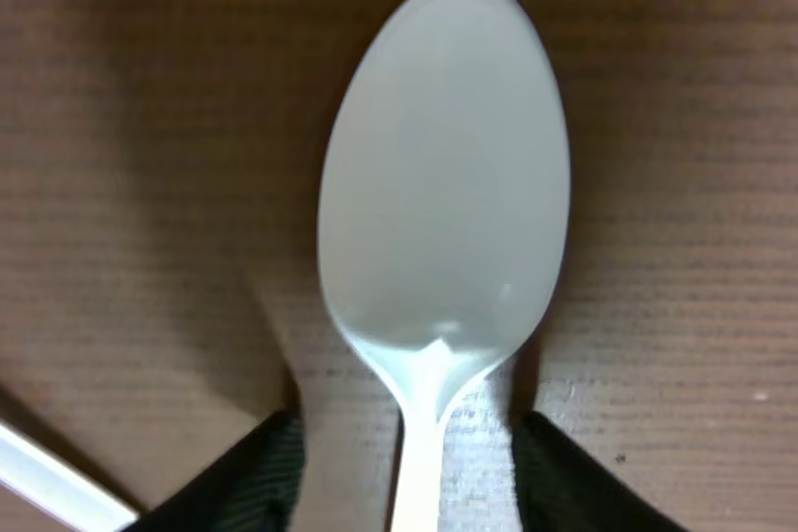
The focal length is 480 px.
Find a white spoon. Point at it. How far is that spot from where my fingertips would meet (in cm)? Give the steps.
Where the fingertips would meet: at (395, 437), depth ≈ 9.5 cm
White spoon: at (445, 206), depth ≈ 7.2 cm
Forward = object depth - fingertip depth = 7.2 - 9.5 = -2.3 cm
Right of the fingertips ≈ 0.8 cm
Down from the fingertips ≈ -4.3 cm
Total distance = √(forward² + right² + down²) = √((-2.3)² + 0.8² + (-4.3)²) = 4.9 cm
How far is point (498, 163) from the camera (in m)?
0.069
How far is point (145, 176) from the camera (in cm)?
7.2
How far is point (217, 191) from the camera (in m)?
0.073
